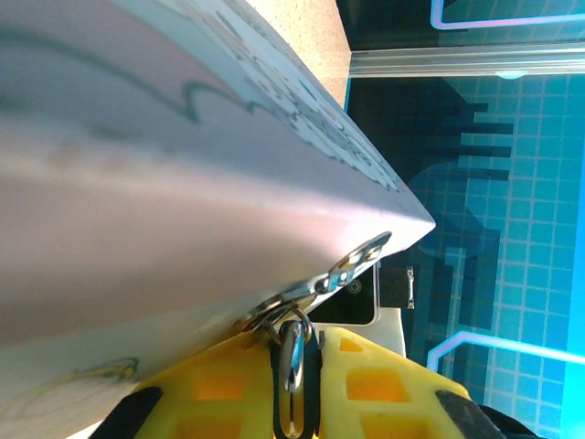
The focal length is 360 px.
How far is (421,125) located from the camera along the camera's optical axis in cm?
69.2

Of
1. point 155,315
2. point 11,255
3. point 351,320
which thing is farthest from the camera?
point 351,320

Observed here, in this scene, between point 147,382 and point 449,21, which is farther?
point 449,21

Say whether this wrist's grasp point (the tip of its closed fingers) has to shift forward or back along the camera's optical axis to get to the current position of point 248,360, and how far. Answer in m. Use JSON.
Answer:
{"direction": "back", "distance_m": 0.020}

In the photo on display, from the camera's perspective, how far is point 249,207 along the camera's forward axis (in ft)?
0.173

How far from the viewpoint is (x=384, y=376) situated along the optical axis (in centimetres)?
7.0

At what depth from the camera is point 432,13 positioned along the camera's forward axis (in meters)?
0.582

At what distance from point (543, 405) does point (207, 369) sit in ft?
2.333

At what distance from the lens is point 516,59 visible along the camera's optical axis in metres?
0.631

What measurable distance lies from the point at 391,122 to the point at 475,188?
206 mm

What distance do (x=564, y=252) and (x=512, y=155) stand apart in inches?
7.37

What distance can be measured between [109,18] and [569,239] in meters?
0.732

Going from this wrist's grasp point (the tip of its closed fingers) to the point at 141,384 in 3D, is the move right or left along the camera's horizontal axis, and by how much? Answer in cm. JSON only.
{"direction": "left", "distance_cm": 2.9}

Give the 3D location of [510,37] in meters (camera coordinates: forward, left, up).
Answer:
(0.610, -0.378, 0.314)

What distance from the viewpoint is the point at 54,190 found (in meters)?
0.034

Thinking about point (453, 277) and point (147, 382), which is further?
point (453, 277)

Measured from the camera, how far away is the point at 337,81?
2.015 feet

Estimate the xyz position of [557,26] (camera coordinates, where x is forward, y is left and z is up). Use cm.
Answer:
(56.8, -42.6, 31.0)

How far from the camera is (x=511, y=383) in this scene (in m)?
0.591

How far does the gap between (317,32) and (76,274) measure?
518 mm

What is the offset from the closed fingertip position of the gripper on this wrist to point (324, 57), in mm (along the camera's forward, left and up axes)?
(431, -45, 273)

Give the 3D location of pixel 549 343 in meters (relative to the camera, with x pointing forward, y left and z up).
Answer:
(0.579, -0.424, -0.205)

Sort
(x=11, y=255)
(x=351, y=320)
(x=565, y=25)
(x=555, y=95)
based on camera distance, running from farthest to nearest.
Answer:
(x=555, y=95)
(x=565, y=25)
(x=351, y=320)
(x=11, y=255)

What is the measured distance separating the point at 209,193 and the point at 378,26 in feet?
2.289

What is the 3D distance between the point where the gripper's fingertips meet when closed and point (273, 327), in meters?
0.014

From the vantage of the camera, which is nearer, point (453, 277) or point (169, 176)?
point (169, 176)

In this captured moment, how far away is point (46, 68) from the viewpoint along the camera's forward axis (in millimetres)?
36
